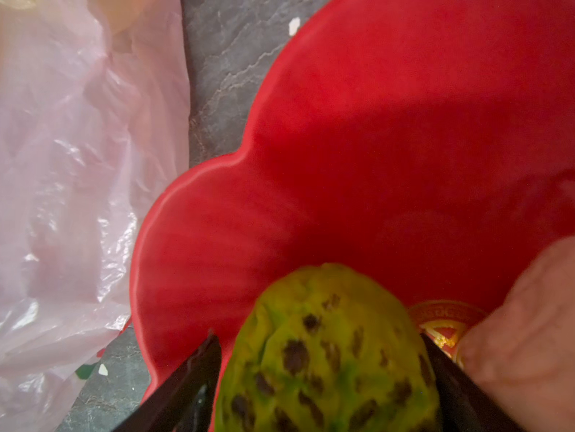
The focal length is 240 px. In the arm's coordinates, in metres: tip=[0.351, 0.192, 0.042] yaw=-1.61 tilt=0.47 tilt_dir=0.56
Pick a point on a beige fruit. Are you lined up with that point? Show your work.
Beige fruit: at (572, 320)
Where the gripper would land: (331, 314)
Offset right in the image ≈ 0.077 m
Offset up in the image ≈ 0.024 m (measured in the arm's xy plane; from this camera angle, the point appears below the landing spot)
Image right, in the arm's axes = (cos(yaw), sin(yaw)) = (cos(-1.61), sin(-1.61)) = (-0.039, -0.999)
Image up, in the arm's axes = (-sin(yaw), cos(yaw)) = (0.999, -0.039)
Move = offset right * image right + offset up * image up = 0.077 * (-0.039, -0.999) + 0.024 * (0.999, -0.039) = (0.021, -0.078) m
Target = tip + move = (0.351, 0.192) + (0.021, -0.078) = (0.372, 0.114) m
Distance to move = sqrt(0.021^2 + (-0.078)^2) = 0.081 m
Lined up (within 0.02 m)? 0.081 >= 0.02, so no
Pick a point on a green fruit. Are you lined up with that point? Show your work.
Green fruit: at (326, 359)
Where the gripper would land: (331, 314)
Offset right in the image ≈ 0.011 m (measured in the arm's xy plane; from this camera angle, the point appears left of the landing spot)
Offset up in the image ≈ 0.017 m (measured in the arm's xy plane; from this camera angle, the point appears below the landing spot)
Image right, in the arm's axes = (cos(yaw), sin(yaw)) = (cos(-1.61), sin(-1.61)) = (-0.039, -0.999)
Image up, in the arm's axes = (-sin(yaw), cos(yaw)) = (0.999, -0.039)
Move = offset right * image right + offset up * image up = 0.011 * (-0.039, -0.999) + 0.017 * (0.999, -0.039) = (0.017, -0.012) m
Target = tip + move = (0.351, 0.192) + (0.017, -0.012) = (0.368, 0.180) m
Distance to move = sqrt(0.017^2 + (-0.012)^2) = 0.021 m
Lined up (within 0.02 m)? 0.021 >= 0.02, so no
